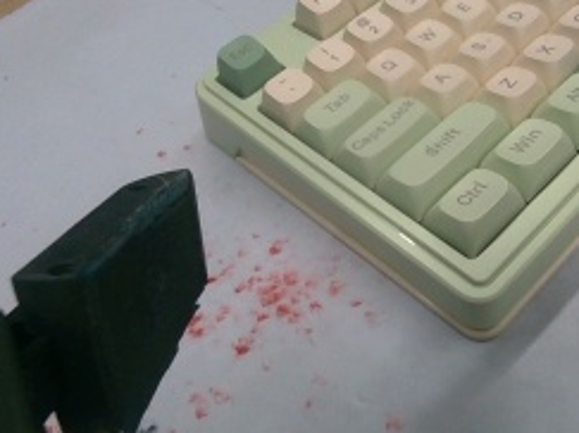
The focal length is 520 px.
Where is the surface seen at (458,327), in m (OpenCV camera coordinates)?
(0.046, 0.030, 0.135)

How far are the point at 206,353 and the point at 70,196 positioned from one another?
0.363 ft

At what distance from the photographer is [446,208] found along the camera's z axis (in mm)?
130

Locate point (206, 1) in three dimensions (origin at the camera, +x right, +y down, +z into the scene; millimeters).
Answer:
(-46, -124, 313)

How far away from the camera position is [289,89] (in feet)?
0.570

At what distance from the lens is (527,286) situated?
12.9 cm

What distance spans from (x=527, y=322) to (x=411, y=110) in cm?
7.1

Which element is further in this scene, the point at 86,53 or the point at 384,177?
the point at 86,53

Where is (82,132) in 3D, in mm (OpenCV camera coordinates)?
(-96, -40, 266)

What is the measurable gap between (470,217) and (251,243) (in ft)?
0.273

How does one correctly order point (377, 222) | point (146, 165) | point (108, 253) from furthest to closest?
point (146, 165) > point (377, 222) > point (108, 253)

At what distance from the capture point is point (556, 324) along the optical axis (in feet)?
0.423

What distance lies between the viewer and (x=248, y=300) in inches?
6.68

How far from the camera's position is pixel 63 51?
1.075 feet

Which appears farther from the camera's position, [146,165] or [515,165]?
[146,165]

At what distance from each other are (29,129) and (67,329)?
9.38 inches

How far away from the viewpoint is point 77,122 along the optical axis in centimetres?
27.3

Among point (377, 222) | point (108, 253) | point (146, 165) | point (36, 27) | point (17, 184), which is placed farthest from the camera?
point (36, 27)

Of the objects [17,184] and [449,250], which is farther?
[17,184]

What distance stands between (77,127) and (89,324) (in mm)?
218

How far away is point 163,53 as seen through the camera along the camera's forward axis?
0.290 m

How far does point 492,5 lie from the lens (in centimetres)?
17.6

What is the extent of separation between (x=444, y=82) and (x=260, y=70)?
6.6 cm
